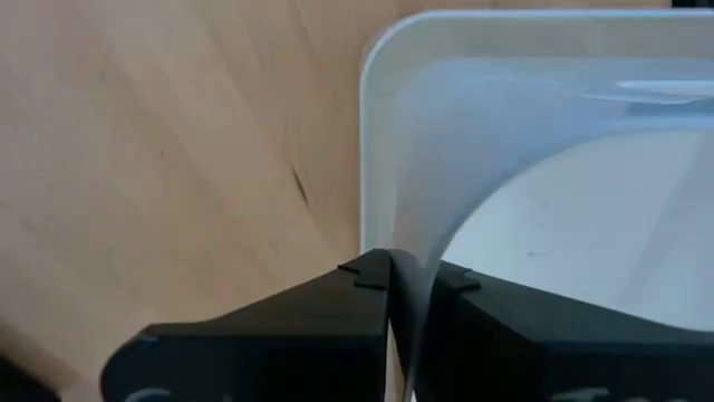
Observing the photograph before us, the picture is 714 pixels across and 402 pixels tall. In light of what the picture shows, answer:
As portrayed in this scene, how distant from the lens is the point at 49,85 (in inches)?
7.40

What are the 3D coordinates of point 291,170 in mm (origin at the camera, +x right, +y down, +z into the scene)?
(-43, -22, 227)

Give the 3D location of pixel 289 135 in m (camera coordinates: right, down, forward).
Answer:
(-0.042, -0.042, 0.217)

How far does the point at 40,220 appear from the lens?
0.227 m

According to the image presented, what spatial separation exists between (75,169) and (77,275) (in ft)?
0.274

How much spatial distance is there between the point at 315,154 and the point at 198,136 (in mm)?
69

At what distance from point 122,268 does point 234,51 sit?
6.70 inches

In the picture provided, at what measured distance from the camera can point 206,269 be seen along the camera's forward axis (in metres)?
0.255

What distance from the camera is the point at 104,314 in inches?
10.43

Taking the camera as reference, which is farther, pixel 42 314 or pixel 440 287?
pixel 42 314

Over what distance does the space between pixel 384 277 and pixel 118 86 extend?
196 mm

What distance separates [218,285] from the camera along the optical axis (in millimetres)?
262

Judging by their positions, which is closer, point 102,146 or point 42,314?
point 102,146

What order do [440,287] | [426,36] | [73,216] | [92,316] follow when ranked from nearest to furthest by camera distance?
[440,287]
[426,36]
[73,216]
[92,316]

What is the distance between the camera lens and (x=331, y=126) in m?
0.216

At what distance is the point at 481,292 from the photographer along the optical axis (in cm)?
6.3

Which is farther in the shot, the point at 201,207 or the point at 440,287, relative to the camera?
the point at 201,207

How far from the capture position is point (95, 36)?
0.179 metres

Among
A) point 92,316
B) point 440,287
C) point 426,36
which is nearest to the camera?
point 440,287

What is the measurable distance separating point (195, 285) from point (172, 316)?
3.6 centimetres

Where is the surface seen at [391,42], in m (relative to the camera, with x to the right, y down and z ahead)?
(0.017, -0.086, 0.192)

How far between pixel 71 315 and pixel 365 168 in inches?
9.52

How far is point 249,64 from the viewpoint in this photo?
0.194m
